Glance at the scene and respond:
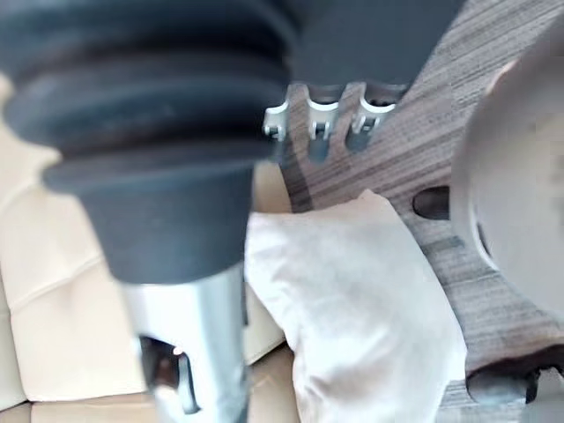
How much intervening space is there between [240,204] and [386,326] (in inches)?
10.60

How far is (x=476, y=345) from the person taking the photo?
49.0 cm

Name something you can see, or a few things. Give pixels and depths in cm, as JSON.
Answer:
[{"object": "white cushion", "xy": [352, 290], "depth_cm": 27.7}]

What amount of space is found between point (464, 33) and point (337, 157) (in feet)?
1.094

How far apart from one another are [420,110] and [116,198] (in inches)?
24.62

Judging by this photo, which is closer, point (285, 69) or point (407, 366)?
point (285, 69)

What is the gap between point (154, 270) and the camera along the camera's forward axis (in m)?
0.071

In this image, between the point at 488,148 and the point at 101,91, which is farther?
the point at 488,148

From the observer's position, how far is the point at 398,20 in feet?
0.199

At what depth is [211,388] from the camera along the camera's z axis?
0.286 ft

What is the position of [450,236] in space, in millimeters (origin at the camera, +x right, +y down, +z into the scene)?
(340, 28, 511)

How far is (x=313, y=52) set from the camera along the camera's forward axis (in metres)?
0.065

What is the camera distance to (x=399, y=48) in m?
0.069

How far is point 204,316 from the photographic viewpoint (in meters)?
0.078

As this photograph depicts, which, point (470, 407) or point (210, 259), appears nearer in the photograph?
point (210, 259)

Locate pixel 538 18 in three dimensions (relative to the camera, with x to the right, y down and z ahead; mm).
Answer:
(482, -374, 459)

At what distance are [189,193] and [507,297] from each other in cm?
61.4

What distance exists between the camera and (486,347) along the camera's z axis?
0.482 metres
